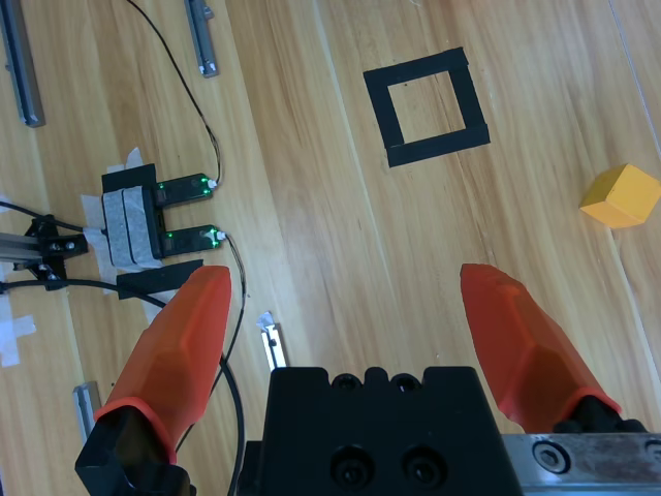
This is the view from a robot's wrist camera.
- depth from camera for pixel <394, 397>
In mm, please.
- About 76 mm
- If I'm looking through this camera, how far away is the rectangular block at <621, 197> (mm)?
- About 346 mm
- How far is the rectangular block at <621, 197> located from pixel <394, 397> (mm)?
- About 369 mm
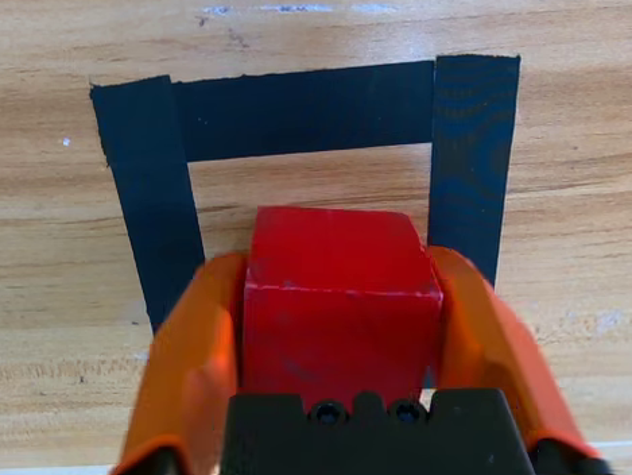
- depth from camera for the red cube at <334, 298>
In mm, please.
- About 106 mm
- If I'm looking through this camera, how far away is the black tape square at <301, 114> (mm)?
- About 130 mm
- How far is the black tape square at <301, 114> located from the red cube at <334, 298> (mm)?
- About 49 mm
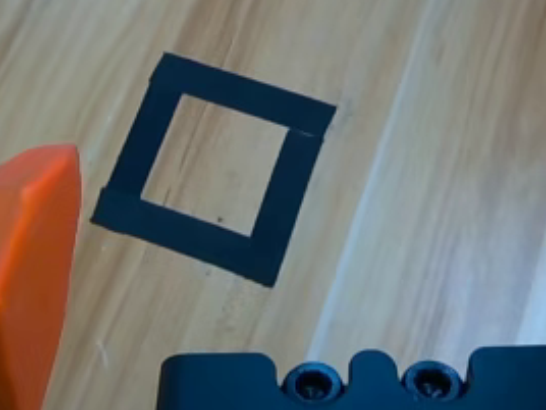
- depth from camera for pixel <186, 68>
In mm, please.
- About 439 mm
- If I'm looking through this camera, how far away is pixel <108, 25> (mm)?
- About 451 mm
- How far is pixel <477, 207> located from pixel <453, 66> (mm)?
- About 77 mm
